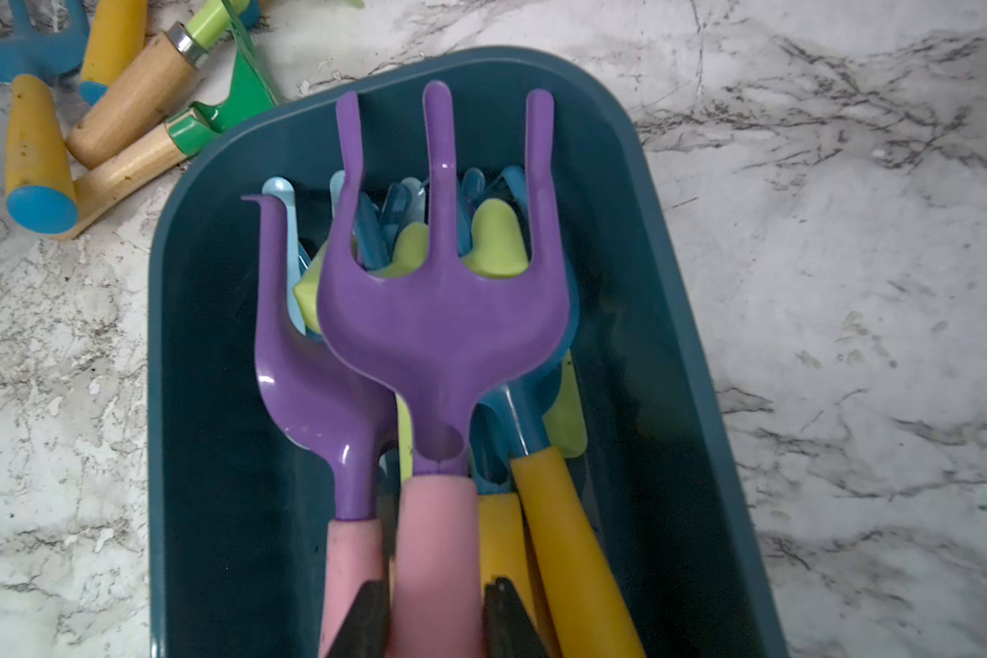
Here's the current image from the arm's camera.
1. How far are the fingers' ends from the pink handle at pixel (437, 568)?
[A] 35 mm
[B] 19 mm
B
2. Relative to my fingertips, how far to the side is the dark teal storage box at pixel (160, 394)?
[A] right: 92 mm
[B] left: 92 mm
B
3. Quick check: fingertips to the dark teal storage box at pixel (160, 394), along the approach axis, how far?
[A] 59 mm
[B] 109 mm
A
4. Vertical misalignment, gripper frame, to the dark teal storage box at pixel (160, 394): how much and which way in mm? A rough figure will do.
Up: 17 mm.
